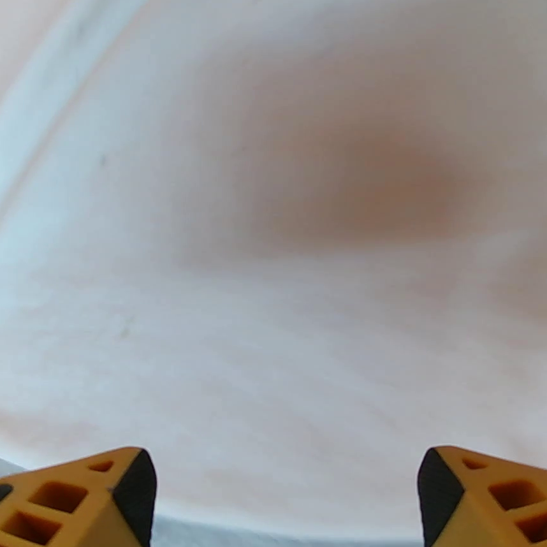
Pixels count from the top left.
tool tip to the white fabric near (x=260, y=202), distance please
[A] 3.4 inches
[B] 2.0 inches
A
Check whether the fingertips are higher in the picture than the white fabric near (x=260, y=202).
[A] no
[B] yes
A
